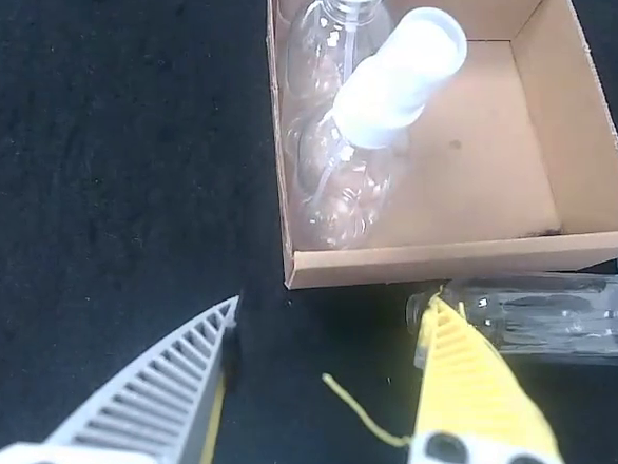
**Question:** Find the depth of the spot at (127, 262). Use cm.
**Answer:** Its depth is about 23.4 cm.

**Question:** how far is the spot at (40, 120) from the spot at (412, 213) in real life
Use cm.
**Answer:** Straight line: 20.3 cm.

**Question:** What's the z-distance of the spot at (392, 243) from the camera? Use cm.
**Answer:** Roughly 25.1 cm from the viewpoint.

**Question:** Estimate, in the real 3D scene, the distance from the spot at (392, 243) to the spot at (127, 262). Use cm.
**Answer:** I'd say 13.4 cm.

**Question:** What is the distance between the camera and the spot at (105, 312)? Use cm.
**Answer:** Estimated at 22.7 cm.

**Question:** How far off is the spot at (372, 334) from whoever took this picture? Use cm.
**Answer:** 23.6 cm from the camera.

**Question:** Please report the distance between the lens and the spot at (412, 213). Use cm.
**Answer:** It's about 25.6 cm away.

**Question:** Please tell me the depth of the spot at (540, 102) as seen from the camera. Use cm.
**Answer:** Depth: 27.0 cm.

